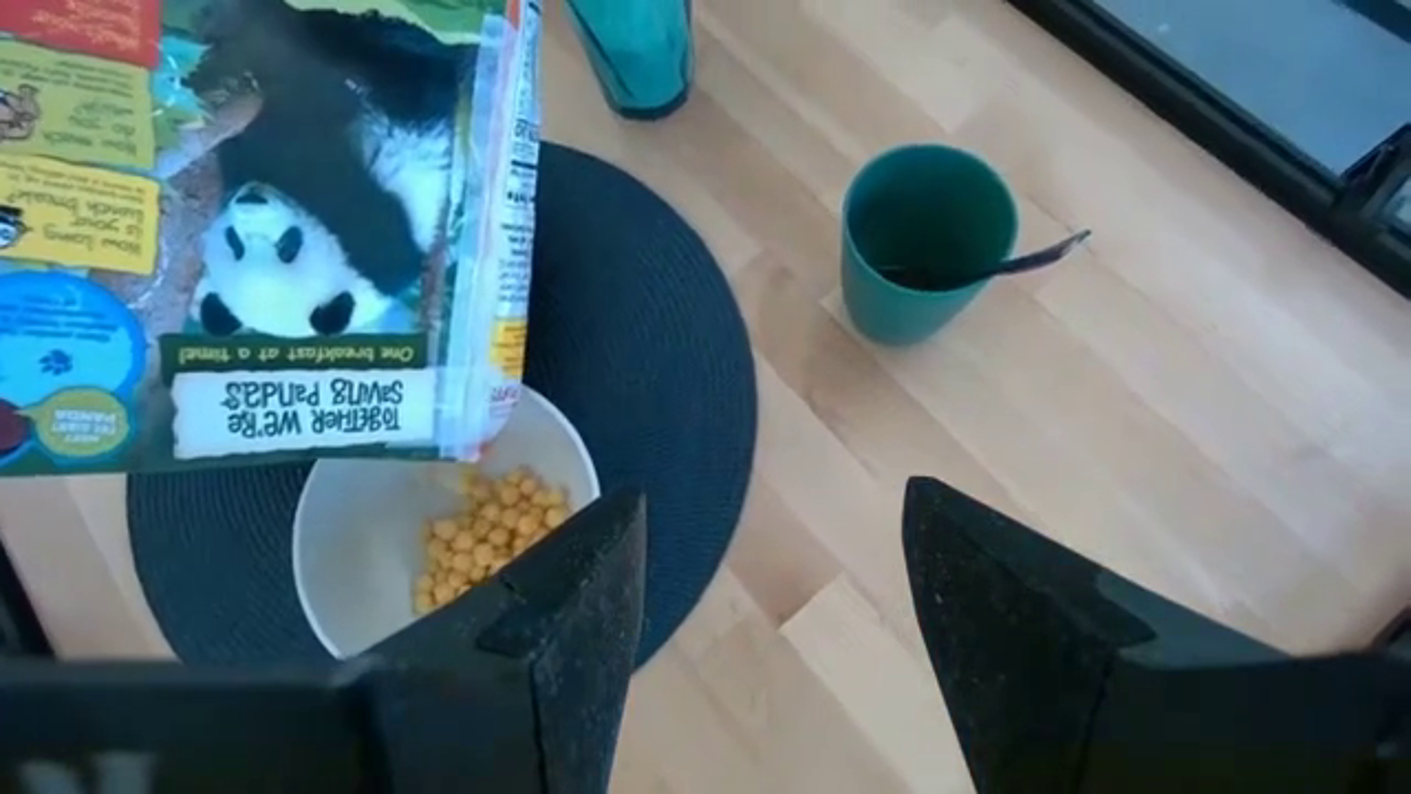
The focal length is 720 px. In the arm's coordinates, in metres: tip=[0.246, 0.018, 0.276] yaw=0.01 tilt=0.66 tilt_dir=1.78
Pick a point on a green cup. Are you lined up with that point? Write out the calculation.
Green cup: at (929, 206)
Spot straight below the gripper: (803, 581)
Offset right in the image ≈ 0.072 m
Offset up in the image ≈ 0.186 m
Image right, in the arm's axes = (cos(yaw), sin(yaw)) = (cos(0.01), sin(0.01)) = (1.000, 0.010)
Image up, in the arm's axes = (-sin(yaw), cos(yaw)) = (-0.010, 1.000)
Move = offset right * image right + offset up * image up = 0.072 * (1.000, 0.010) + 0.186 * (-0.010, 1.000) = (0.070, 0.187) m
Goal = tip + move = (0.246, 0.018) + (0.070, 0.187) = (0.316, 0.205) m
Length of the move = sqrt(0.070^2 + 0.187^2) = 0.200 m
Lined up (within 0.02 m)? 0.200 >= 0.02, so no
